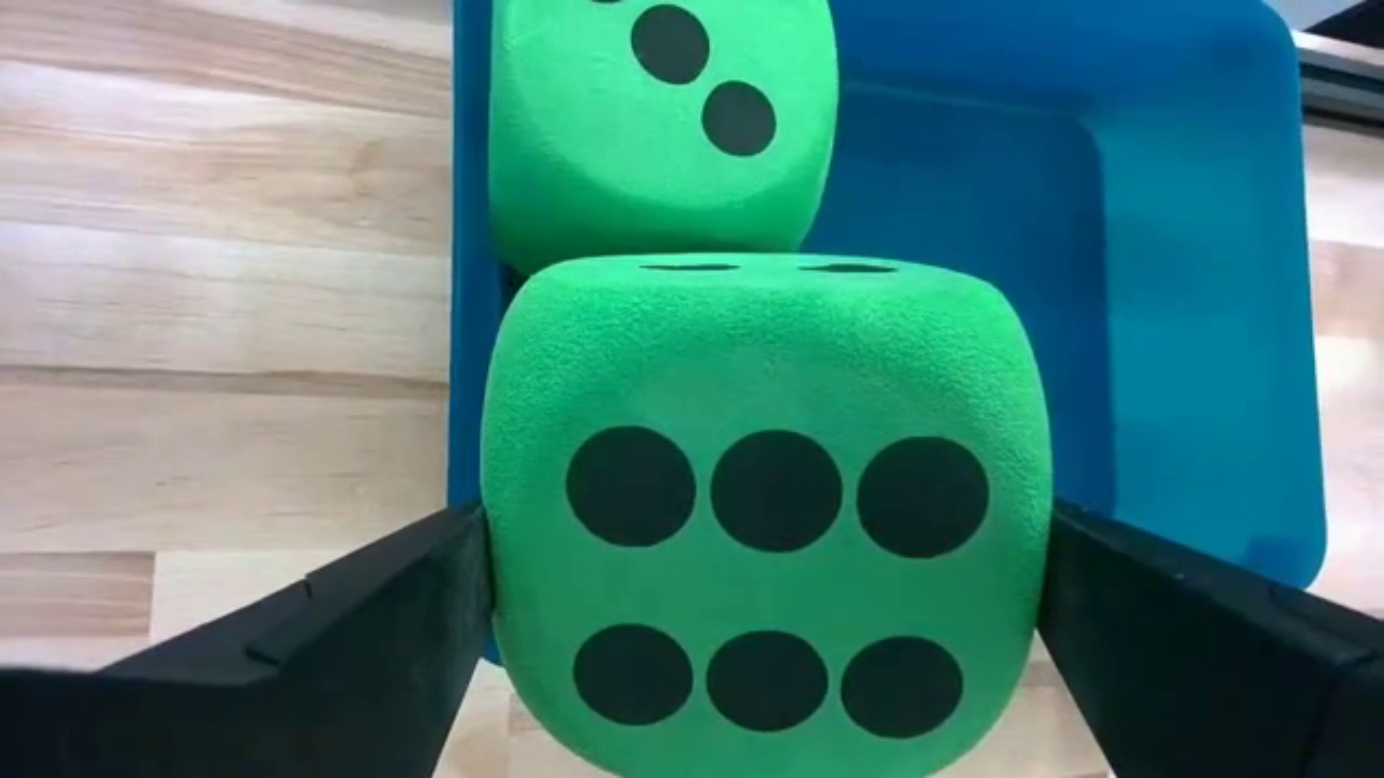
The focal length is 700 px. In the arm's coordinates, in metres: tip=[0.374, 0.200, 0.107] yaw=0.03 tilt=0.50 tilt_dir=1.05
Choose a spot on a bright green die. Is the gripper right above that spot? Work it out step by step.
Bright green die: pixel (768, 550)
Where the gripper would land: (762, 517)
Error right in the picture ≈ -0.005 m
Error up in the picture ≈ -0.003 m
Picture right, in the arm's axes = (cos(yaw), sin(yaw)) = (cos(0.03), sin(0.03)) = (1.000, 0.030)
Picture up, in the arm's axes = (-sin(yaw), cos(yaw)) = (-0.030, 1.000)
Move = error right × picture right + error up × picture up = -0.005 × (1.000, 0.030) + (-0.003) × (-0.030, 1.000) = (-0.005, -0.003) m
New position = tip + move = (0.374, 0.200) + (-0.005, -0.003) = (0.369, 0.197) m
Distance to move = √((-0.005)² + (-0.003)²) = 0.006 m
Lined up (within 0.02 m)? 0.006 < 0.02, so yes
